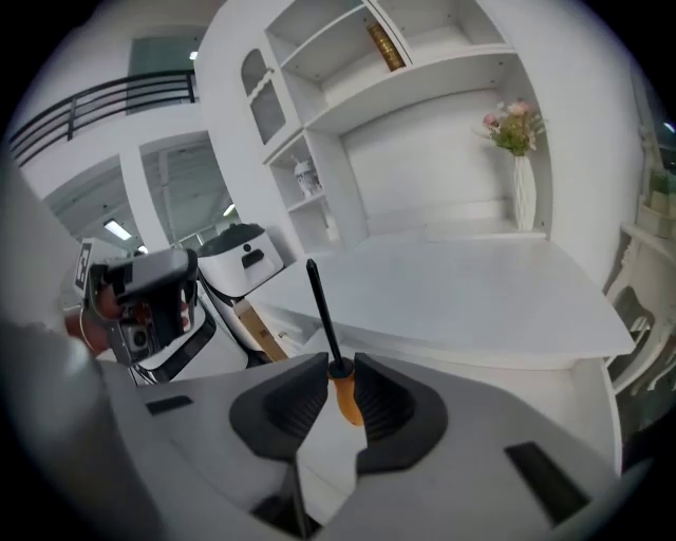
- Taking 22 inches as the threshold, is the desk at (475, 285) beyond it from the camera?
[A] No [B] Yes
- A
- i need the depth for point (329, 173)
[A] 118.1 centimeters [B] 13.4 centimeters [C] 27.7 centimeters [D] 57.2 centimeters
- D
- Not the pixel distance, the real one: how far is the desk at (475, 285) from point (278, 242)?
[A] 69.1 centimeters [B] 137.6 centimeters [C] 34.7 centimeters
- B
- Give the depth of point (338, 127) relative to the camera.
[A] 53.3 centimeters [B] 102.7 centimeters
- A
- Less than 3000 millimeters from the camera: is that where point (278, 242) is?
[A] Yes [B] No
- A
